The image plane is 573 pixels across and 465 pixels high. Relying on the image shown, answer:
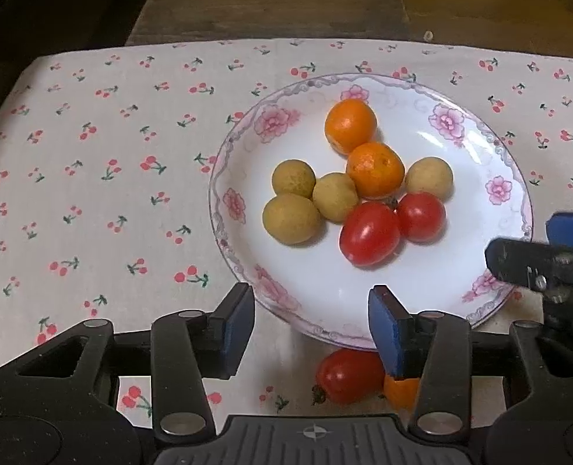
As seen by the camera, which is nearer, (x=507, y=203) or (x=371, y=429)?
(x=371, y=429)

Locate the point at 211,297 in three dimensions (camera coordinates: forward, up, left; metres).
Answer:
(0.238, -0.036, 0.041)

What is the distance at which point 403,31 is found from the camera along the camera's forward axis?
14.81 inches

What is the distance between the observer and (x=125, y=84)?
0.322 m

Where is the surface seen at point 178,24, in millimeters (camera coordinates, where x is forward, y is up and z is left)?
(379, 198, 107)

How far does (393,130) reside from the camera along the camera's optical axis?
0.284 m

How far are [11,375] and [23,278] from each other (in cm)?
19.8

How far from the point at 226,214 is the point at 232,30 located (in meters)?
0.226

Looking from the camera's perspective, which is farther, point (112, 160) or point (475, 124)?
point (112, 160)

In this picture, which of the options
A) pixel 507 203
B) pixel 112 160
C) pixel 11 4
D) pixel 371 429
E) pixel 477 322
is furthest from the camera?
pixel 11 4

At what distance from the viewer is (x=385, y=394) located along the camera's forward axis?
0.214 m

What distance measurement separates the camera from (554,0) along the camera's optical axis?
895 mm

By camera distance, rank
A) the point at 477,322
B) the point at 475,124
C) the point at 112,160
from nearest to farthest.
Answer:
the point at 477,322 → the point at 475,124 → the point at 112,160

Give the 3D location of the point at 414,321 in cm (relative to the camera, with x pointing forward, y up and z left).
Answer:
(11.1, -2.4, -3.4)

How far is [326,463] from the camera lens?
0.056 m

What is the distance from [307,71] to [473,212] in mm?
166

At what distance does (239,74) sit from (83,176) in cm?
14.3

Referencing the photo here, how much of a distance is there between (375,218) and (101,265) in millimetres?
160

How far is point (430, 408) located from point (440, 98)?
0.820 feet

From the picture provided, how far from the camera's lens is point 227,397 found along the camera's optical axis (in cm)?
21.2

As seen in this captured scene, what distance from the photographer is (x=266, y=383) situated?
216 millimetres

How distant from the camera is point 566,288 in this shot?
108 millimetres
